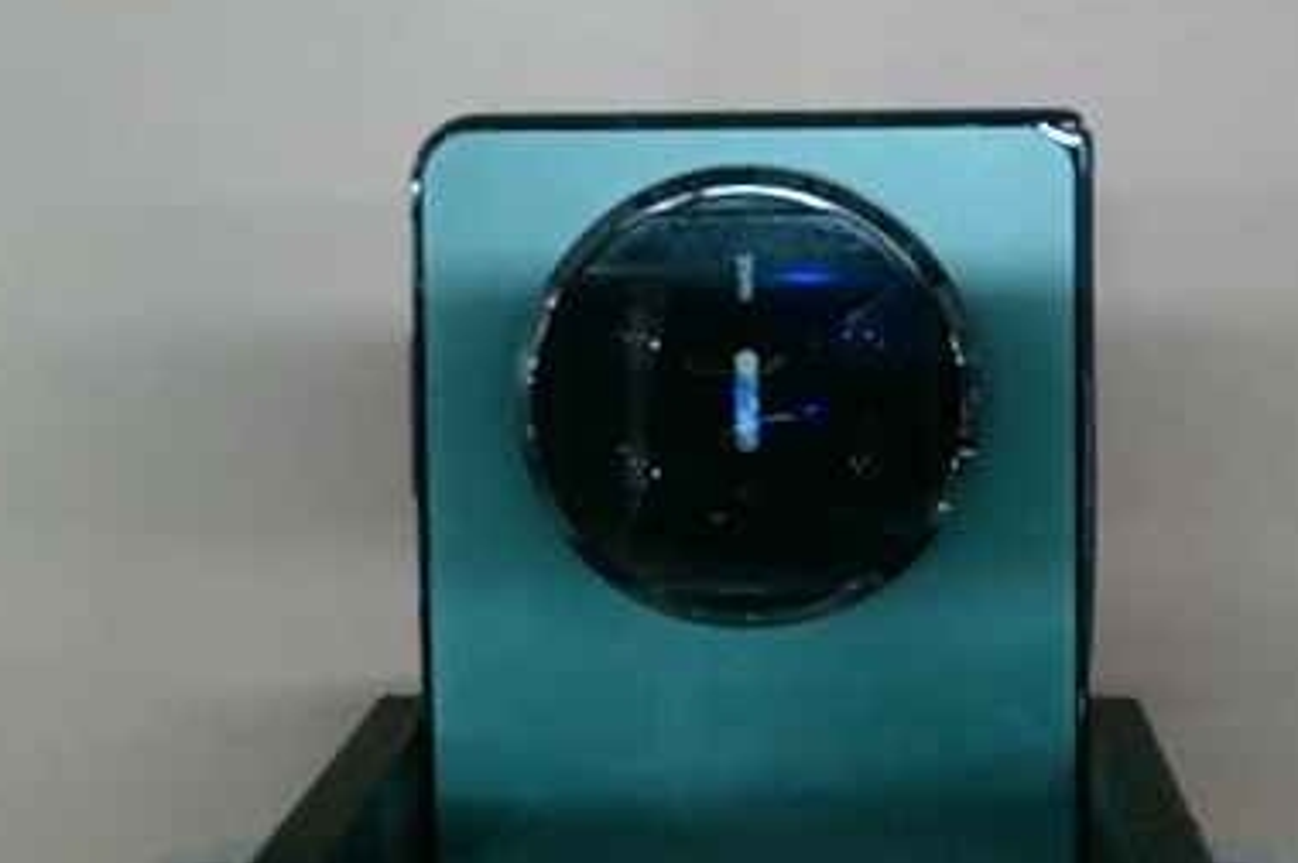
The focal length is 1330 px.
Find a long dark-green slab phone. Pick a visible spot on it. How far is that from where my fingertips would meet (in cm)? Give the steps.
Where the fingertips would meet: at (756, 749), depth ≈ 16.4 cm
Long dark-green slab phone: at (751, 594), depth ≈ 13.2 cm
Ahead = object depth − fingertip depth = 13.2 − 16.4 = -3.2 cm
Right of the fingertips ≈ 0.2 cm
Down from the fingertips ≈ -2.8 cm
Total distance = √(ahead² + right² + down²) = √((-3.2)² + 0.2² + (-2.8)²) = 4.3 cm
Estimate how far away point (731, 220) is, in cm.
13.0
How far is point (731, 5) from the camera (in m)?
0.198
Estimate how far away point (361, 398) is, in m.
0.198
